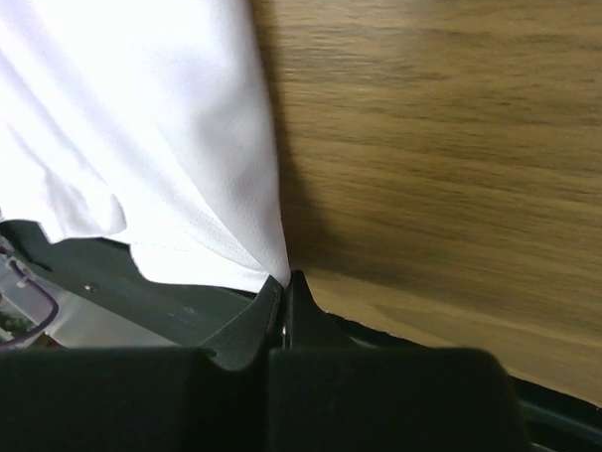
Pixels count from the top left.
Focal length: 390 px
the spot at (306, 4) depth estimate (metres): 0.08
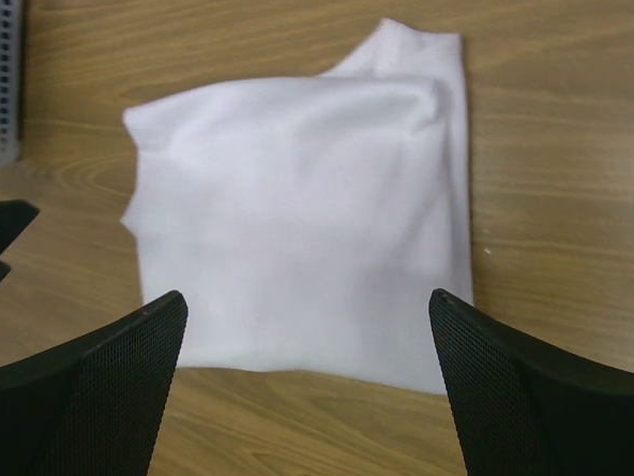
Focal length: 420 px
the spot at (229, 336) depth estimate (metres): 0.29
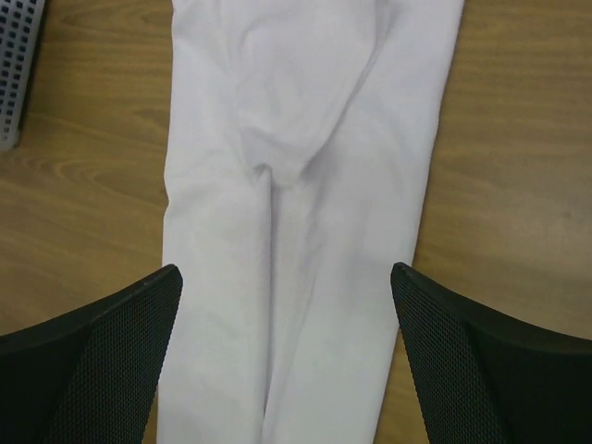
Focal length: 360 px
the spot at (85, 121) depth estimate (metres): 0.40
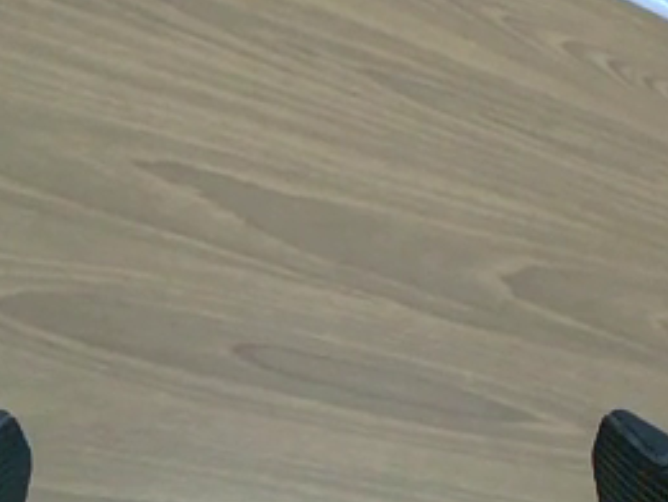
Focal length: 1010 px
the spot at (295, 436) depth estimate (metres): 0.41
